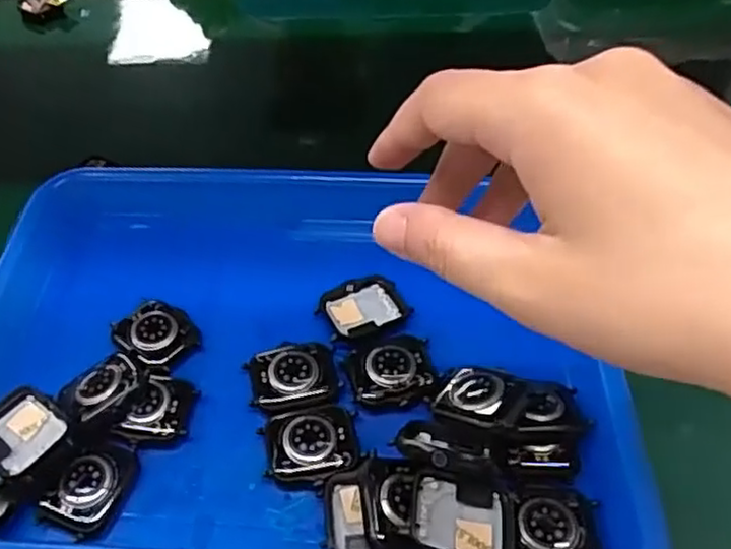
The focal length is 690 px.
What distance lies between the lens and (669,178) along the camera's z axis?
155mm

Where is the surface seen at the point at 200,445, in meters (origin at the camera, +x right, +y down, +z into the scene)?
(-0.079, 0.082, 0.325)

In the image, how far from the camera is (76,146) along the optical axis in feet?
5.233

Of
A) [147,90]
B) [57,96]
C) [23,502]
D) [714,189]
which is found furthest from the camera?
[147,90]

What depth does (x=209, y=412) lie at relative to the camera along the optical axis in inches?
13.21

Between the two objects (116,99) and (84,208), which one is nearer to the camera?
(84,208)

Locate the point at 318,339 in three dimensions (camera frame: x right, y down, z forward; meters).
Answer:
(-0.025, 0.034, 0.366)

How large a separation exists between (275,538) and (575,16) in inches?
24.61

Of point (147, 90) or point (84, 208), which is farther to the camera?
point (147, 90)

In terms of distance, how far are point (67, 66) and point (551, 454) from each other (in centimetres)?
149.7

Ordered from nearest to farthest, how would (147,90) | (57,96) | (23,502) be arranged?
(23,502) → (57,96) → (147,90)

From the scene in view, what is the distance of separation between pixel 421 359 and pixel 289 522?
101mm

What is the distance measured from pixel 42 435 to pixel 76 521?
0.043m

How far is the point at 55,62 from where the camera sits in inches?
57.49

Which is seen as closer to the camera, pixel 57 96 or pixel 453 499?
pixel 453 499

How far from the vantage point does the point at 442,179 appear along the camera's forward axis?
0.239m

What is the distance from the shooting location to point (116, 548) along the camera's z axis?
29.3 centimetres

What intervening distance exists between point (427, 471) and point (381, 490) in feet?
0.073

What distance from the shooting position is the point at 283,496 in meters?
0.314

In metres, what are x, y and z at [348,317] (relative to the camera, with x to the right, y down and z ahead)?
(-0.010, 0.023, 0.376)

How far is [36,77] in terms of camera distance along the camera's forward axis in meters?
1.440

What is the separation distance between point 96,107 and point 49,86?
0.447ft

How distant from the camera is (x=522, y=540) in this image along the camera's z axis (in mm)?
294
